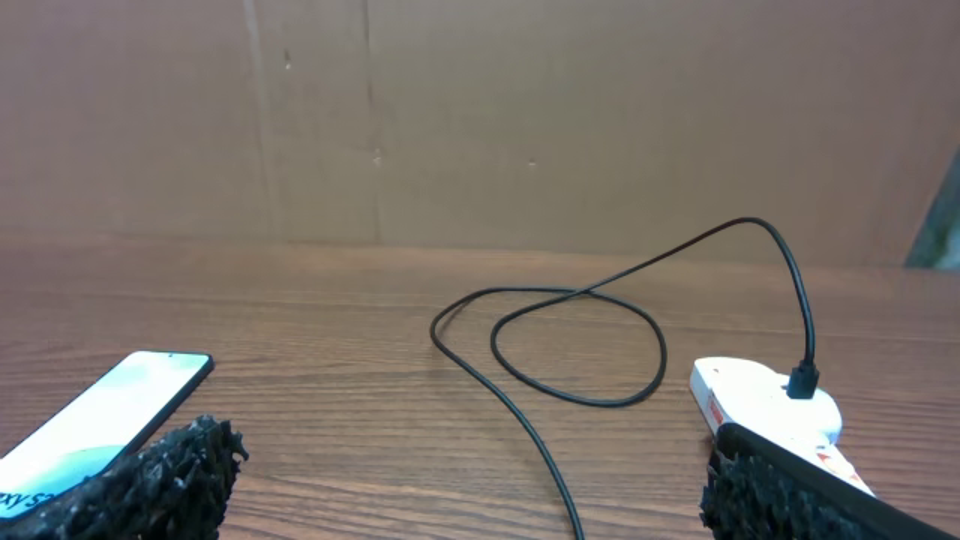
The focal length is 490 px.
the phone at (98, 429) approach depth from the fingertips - 18 cm
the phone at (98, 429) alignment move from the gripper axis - 26 cm to the left, 17 cm down
